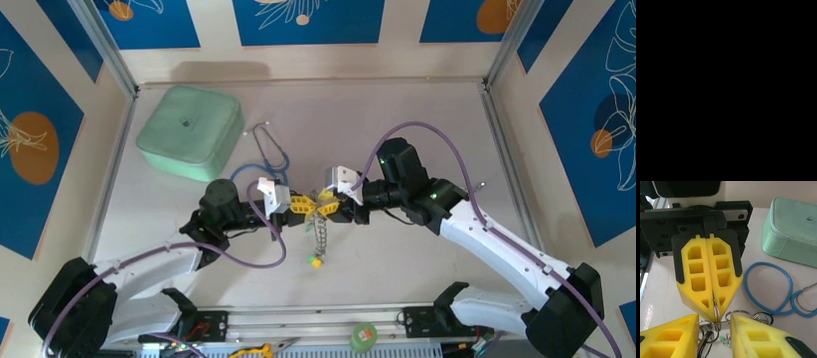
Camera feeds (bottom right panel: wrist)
Give the lateral move that would center the gripper on the blue stethoscope seen at (790, 283). I need it in cm. Digits only. Positive means right. -> +21.2
